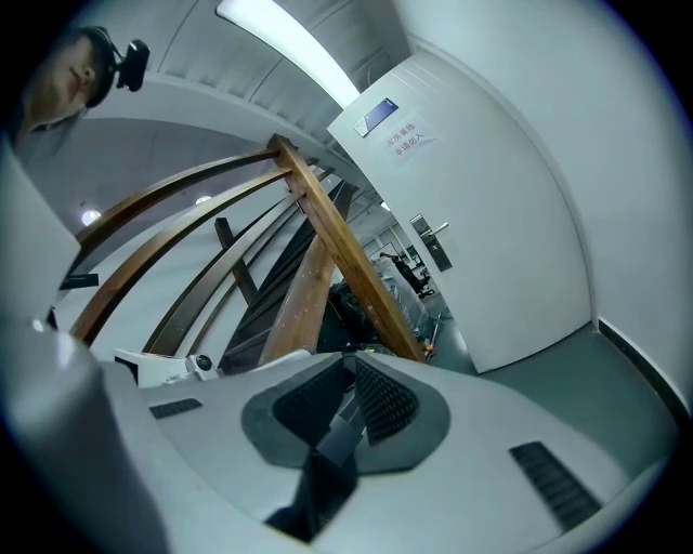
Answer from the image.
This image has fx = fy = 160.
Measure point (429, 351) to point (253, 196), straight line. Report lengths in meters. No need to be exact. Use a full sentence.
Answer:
Point (253, 196) lies at a distance from point (429, 351) of about 3.31 meters.
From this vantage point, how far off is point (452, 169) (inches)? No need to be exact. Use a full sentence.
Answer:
Point (452, 169) is at a depth of 26 inches.
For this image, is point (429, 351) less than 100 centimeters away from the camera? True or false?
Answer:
false
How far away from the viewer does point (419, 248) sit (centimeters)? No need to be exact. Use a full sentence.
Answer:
The range from the camera to point (419, 248) is 86 centimeters.
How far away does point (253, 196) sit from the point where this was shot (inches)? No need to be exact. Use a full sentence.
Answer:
Point (253, 196) is at a depth of 95 inches.
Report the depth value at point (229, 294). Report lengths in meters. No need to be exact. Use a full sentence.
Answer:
The range from the camera to point (229, 294) is 1.61 meters.
